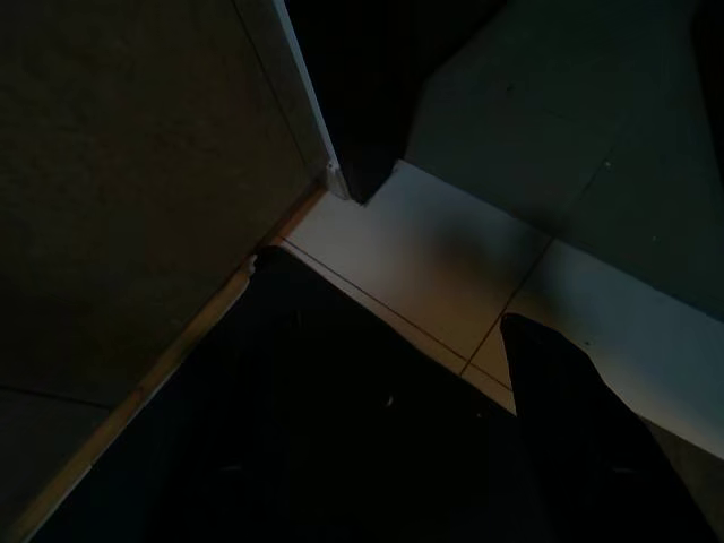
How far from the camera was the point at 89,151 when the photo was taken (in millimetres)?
492

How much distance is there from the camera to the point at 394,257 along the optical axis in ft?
2.83

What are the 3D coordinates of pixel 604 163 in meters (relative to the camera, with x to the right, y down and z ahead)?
(0.463, -0.192, 0.882)

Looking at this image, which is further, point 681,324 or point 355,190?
point 355,190

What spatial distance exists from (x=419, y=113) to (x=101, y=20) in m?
0.70

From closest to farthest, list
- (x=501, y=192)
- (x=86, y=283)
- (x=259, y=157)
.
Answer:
(x=86, y=283) → (x=259, y=157) → (x=501, y=192)

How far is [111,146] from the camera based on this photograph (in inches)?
19.98

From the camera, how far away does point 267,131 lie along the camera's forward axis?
0.69m

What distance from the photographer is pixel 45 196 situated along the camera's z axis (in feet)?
1.56

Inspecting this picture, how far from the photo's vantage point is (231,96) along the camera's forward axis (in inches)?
23.75

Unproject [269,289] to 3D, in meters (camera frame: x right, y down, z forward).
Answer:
(-0.180, 0.050, 0.868)

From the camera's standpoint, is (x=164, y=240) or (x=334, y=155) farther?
(x=334, y=155)

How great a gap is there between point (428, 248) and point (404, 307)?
0.412ft

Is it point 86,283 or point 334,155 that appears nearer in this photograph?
point 86,283

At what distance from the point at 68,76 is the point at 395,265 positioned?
0.57 m

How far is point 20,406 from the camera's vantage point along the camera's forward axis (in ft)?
1.89

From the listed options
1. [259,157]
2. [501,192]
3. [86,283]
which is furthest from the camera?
[501,192]

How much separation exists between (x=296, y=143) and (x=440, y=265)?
334mm

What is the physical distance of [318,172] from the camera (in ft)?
2.79

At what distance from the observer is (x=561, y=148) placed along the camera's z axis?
0.91m

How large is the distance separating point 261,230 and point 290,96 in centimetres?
23.4

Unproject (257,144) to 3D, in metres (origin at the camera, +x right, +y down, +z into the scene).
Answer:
(-0.162, -0.179, 0.690)

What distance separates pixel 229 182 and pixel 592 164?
67.9cm
